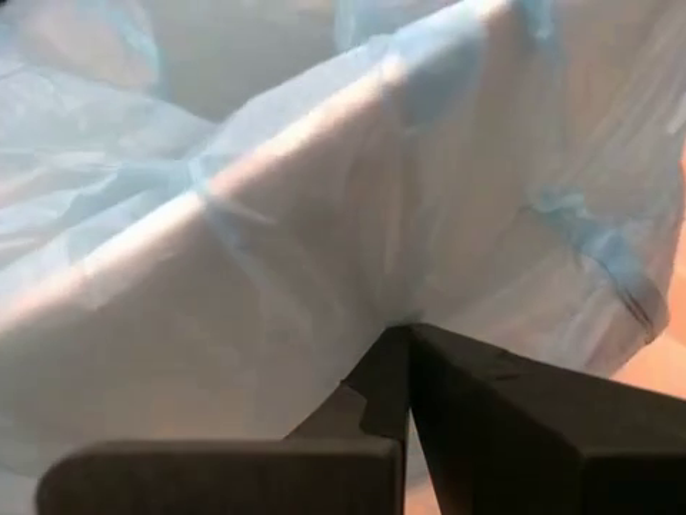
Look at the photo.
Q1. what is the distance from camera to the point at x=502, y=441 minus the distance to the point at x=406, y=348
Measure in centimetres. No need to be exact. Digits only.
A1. -3

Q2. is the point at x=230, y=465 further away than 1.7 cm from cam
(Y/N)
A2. Y

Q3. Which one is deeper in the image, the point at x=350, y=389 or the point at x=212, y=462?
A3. point at x=350, y=389

